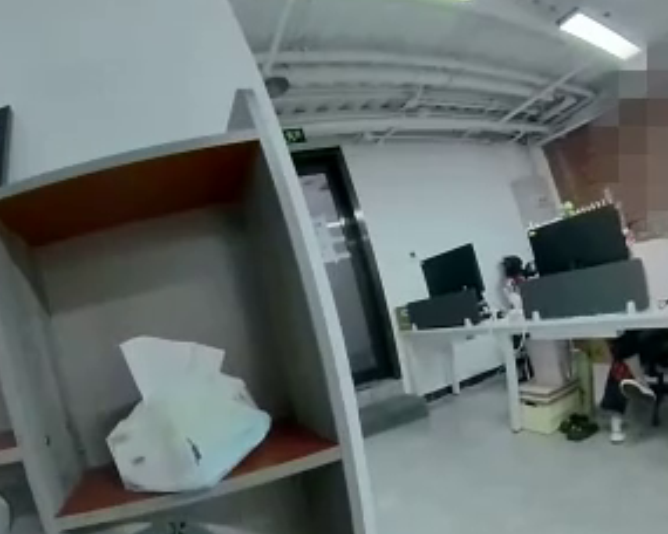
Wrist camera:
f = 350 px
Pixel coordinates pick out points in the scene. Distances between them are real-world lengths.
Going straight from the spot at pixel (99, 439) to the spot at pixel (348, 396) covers 11 inches.
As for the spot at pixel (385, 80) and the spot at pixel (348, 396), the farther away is the spot at pixel (385, 80).
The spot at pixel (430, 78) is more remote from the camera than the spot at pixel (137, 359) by 109 inches.
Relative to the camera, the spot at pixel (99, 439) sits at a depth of 11 inches.
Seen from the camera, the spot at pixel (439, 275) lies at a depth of 123 inches.
